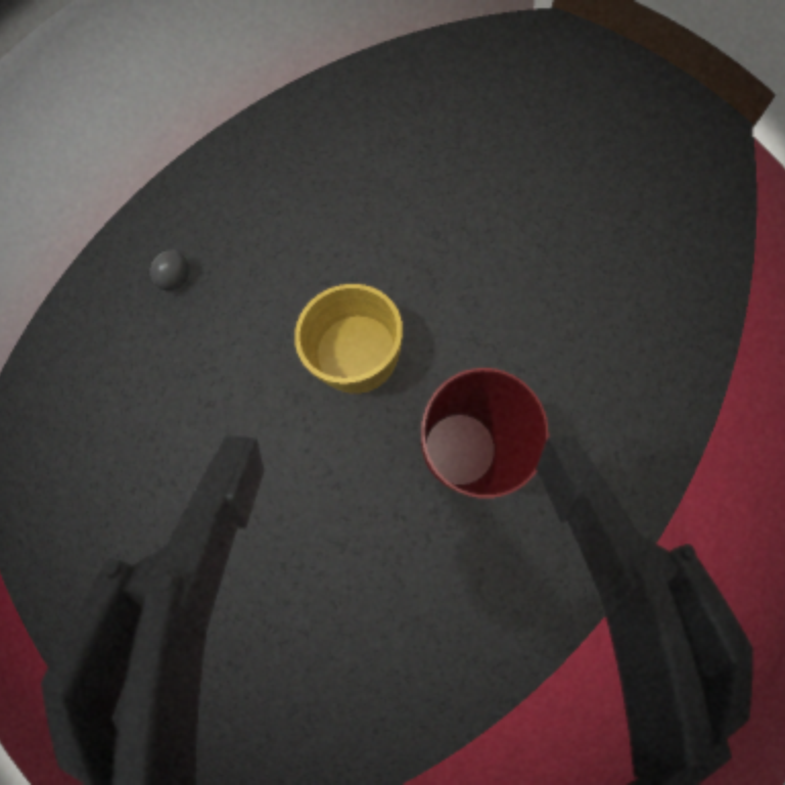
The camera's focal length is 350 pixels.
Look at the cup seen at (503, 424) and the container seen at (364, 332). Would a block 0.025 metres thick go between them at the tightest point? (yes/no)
yes

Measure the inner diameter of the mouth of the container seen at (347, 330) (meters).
approximately 0.064 metres

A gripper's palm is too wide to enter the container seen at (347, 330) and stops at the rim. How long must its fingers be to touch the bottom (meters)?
approximately 0.036 metres

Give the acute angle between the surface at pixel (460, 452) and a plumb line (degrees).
approximately 90°

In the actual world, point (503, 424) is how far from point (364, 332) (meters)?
approximately 0.122 metres

